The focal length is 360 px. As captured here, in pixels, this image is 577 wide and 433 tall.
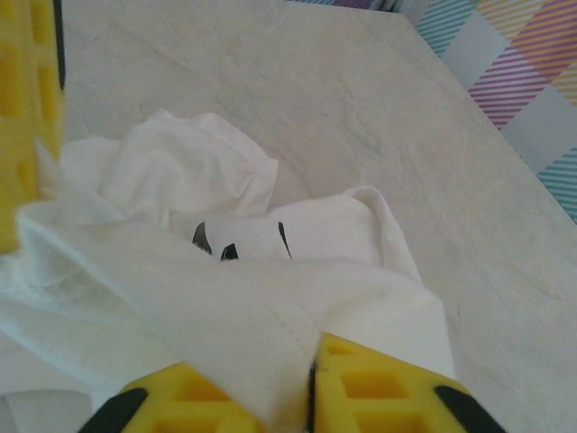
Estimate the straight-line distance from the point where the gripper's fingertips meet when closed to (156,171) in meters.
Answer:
0.257

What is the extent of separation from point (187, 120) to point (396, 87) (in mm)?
309

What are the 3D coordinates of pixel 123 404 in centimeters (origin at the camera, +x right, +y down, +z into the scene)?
(-2.7, 3.2, 6.0)

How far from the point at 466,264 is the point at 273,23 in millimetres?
410

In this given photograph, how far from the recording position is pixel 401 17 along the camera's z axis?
0.639m

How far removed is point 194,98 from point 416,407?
14.77 inches

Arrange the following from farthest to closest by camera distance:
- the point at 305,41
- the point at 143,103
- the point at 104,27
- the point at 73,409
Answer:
the point at 305,41 → the point at 104,27 → the point at 143,103 → the point at 73,409

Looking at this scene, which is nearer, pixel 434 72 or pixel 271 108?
pixel 271 108

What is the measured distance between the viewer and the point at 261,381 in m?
0.069

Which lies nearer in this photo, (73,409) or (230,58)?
(73,409)

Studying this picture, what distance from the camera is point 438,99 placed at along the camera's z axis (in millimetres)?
518

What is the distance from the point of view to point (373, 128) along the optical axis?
1.430 feet

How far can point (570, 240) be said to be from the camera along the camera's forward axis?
427 millimetres

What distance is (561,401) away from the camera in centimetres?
30.3

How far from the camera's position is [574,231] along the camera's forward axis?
43.9 centimetres

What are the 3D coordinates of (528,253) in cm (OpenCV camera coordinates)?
(27.4, 4.1, 39.3)

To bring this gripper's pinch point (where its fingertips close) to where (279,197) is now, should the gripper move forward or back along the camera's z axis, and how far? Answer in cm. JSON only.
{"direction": "forward", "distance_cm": 24.5}

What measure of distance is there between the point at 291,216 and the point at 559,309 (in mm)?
298

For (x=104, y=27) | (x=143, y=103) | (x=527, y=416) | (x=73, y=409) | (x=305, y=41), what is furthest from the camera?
(x=305, y=41)

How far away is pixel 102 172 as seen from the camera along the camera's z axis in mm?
286

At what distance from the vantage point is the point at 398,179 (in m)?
0.398

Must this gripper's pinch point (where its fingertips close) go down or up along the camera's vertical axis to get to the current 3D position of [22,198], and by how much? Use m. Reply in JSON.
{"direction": "up", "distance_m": 0.038}

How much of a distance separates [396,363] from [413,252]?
29.4 cm

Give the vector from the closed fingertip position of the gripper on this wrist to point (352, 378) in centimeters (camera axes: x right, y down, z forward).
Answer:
(1.2, -0.3, -2.2)

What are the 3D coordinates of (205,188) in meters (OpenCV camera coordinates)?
(-0.070, -0.026, 0.316)

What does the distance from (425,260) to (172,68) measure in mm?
340
